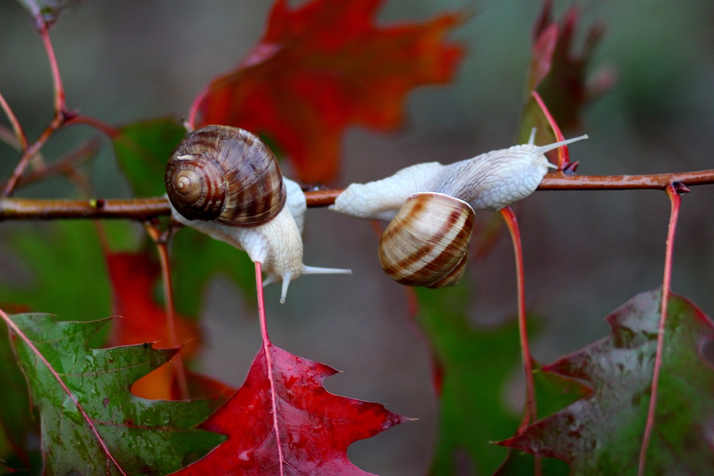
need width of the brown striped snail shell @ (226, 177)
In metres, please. Just about 0.036 m.
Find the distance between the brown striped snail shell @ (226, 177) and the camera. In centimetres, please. That's 19.5 cm.
